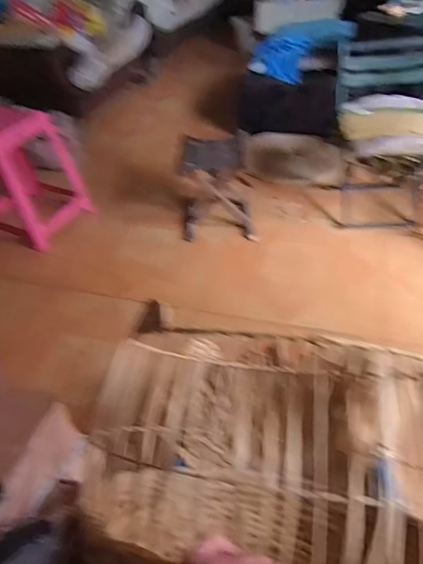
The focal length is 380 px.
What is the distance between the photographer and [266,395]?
85.7cm

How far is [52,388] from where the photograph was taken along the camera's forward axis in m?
1.192

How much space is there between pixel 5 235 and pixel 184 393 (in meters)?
1.283

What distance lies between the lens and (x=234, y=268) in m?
1.437

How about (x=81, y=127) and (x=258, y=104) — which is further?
(x=81, y=127)

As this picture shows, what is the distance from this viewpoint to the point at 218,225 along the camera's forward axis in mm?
1561

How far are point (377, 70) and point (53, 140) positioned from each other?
50.25 inches

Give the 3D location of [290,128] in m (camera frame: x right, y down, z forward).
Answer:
(0.416, -0.807, 2.017)

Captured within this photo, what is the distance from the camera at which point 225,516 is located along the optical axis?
778mm

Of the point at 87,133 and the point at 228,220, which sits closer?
the point at 228,220

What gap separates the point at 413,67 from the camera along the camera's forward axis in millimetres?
1413

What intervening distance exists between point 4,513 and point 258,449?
1.636 feet

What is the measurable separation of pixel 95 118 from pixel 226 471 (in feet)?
7.319

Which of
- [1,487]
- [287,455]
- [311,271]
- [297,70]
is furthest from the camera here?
[297,70]

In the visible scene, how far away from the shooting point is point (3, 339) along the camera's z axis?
1185 millimetres

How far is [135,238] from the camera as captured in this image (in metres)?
1.729

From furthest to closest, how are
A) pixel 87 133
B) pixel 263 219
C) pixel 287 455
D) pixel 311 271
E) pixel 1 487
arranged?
pixel 87 133, pixel 263 219, pixel 311 271, pixel 287 455, pixel 1 487

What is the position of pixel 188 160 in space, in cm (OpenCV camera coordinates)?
(-8.5, -45.7, 144.3)

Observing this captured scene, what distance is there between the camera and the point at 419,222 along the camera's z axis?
1455 mm

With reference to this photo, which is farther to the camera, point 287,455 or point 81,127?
point 81,127

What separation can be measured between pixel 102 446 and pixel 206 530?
0.273 m

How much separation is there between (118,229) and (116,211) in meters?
0.133

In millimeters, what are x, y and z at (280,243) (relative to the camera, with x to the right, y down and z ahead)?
(258, -146, 1442)
